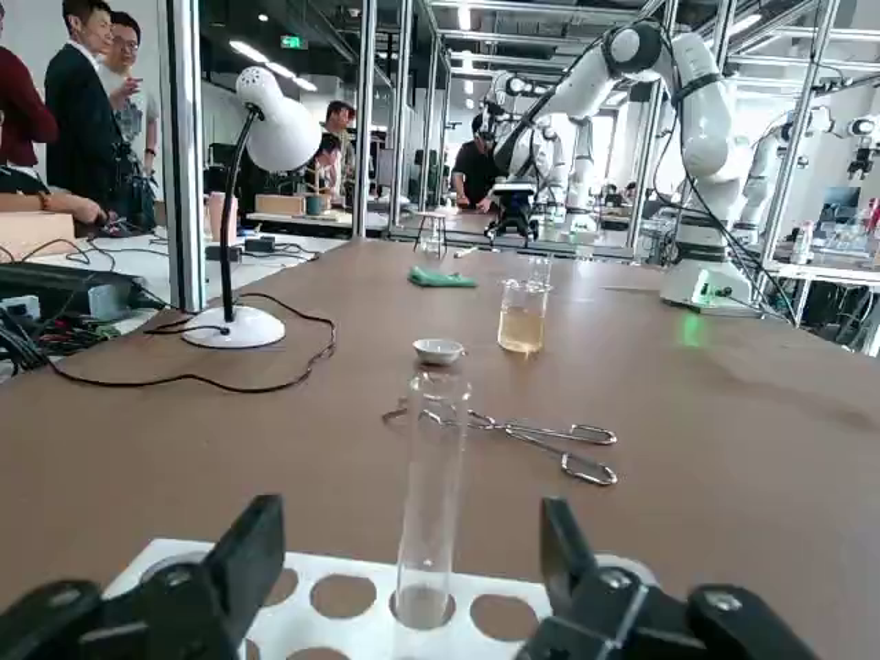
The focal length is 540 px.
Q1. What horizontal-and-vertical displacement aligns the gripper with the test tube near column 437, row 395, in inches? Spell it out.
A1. Zero inches right and one inch up

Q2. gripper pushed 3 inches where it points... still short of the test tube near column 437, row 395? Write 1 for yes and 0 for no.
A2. 0

